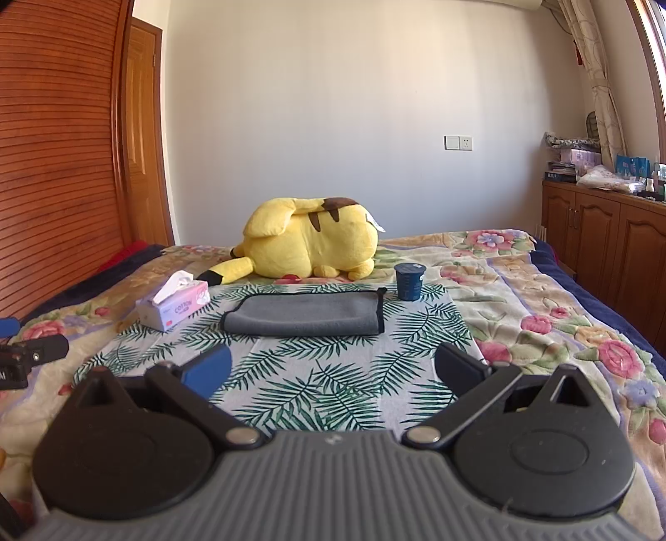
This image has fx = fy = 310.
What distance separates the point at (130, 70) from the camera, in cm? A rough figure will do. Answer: 130 centimetres
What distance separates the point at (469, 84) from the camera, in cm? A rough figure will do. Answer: 145 centimetres
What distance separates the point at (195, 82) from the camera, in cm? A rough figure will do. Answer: 162 centimetres
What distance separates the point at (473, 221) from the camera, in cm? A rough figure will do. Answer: 172 centimetres
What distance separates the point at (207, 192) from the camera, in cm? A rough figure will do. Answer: 188 centimetres
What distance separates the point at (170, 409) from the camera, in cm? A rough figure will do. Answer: 7 centimetres
